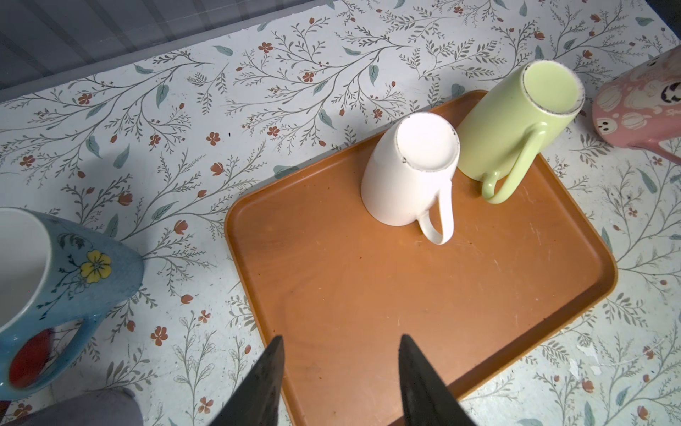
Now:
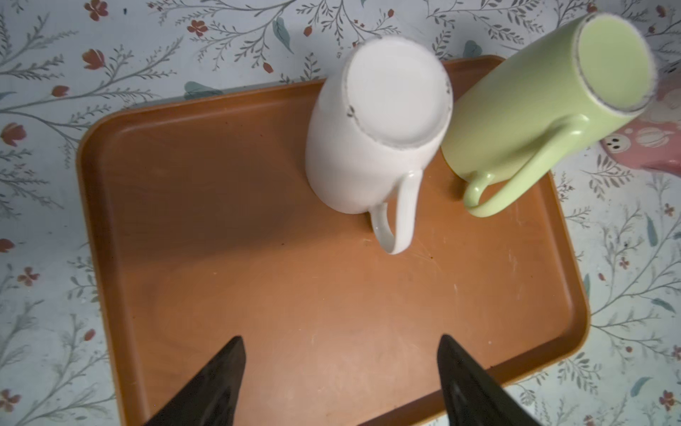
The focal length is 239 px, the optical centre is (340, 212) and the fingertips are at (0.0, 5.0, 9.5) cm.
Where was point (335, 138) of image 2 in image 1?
[394, 177]
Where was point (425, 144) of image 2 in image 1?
[449, 165]
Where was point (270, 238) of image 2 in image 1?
[351, 256]
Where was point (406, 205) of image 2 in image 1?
[445, 207]
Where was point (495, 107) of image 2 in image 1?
[486, 129]
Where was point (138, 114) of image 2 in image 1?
[253, 195]
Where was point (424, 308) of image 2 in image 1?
[476, 282]
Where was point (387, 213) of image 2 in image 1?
[430, 218]
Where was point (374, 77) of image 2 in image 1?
[411, 137]
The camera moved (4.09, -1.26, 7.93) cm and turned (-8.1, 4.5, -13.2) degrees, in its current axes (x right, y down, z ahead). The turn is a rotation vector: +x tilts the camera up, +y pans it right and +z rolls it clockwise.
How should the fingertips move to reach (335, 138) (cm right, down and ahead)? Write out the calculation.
Same point in image 1: (394, 177)
Lens distortion: small
Corrected for the turn = (394, 177) rotated by (8.1, -4.5, 13.2) degrees = (386, 154)
Shift in x = 386 − 335 = 51 px
Pixels from centre = 386 − 340 = 46 px
Depth = (focal length × move right − pixels from centre × move ahead) / shift = (239 × 4.09 − 46 × 7.93) / 51 = (977.51 − 364.78) / 51 = 612.73 / 51 = 12.0 cm
Right of the camera ≈ -0.2 cm
Down from the camera ≈ -3.5 cm
Offset = (right, down, depth) − fingertips = (-0.2, -3.5, 12.0) − (0.0, 5.0, 9.5) = (-0.2, -8.5, 2.5) cm
Between the fingers? no
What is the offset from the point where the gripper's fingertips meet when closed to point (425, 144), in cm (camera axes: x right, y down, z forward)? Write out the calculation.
Same point in image 1: (449, 165)
Lens distortion: small
Corrected for the turn = (449, 165) rotated by (8.1, -4.5, 13.2) degrees = (442, 156)
Shift in x = 442 − 425 = 17 px
Pixels from centre = 442 − 340 = 102 px
Depth = (focal length × move right − pixels from centre × move ahead) / shift = (239 × 4.09 − 102 × 7.93) / 17 = (977.51 − 808.86) / 17 = 168.65 / 17 = 9.9 cm
Right of the camera ≈ 3.5 cm
Down from the camera ≈ -2.6 cm
Offset = (right, down, depth) − fingertips = (3.5, -2.6, 9.9) − (0.0, 5.0, 9.5) = (3.5, -7.6, 0.4) cm
Between the fingers? no
